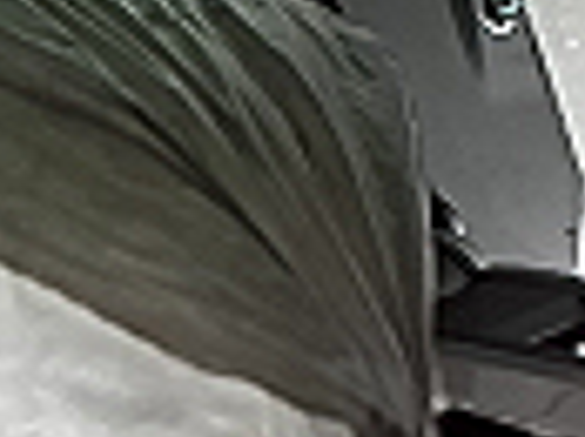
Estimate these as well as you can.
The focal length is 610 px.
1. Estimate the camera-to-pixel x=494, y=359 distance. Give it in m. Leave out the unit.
0.268
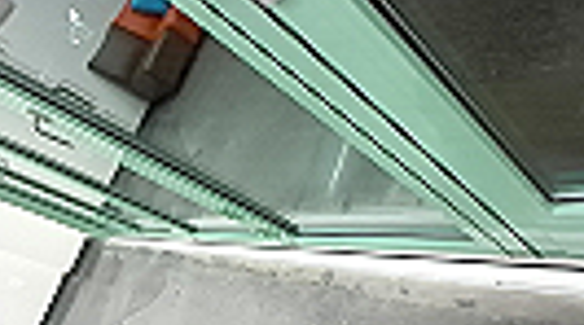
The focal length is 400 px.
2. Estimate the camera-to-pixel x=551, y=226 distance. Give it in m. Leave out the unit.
0.787
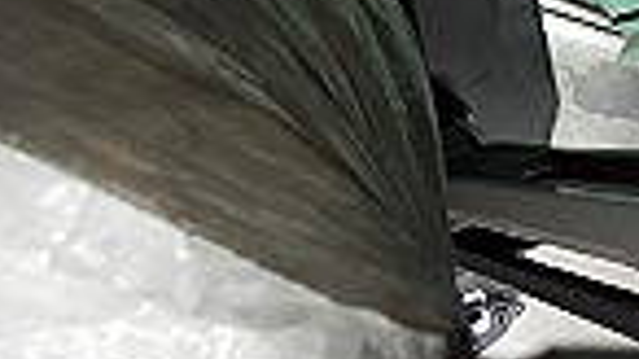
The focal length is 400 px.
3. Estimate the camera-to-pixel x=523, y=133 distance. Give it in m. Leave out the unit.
0.545
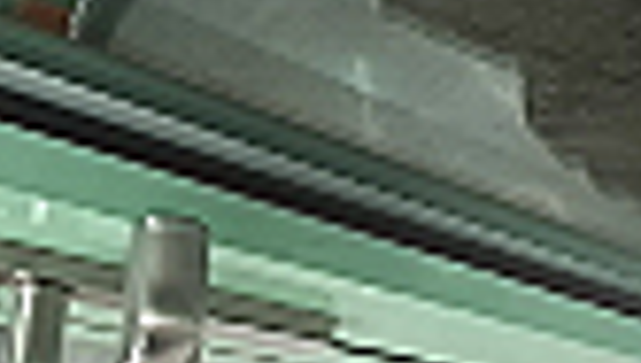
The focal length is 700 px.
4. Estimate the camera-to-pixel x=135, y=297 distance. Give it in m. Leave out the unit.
0.171
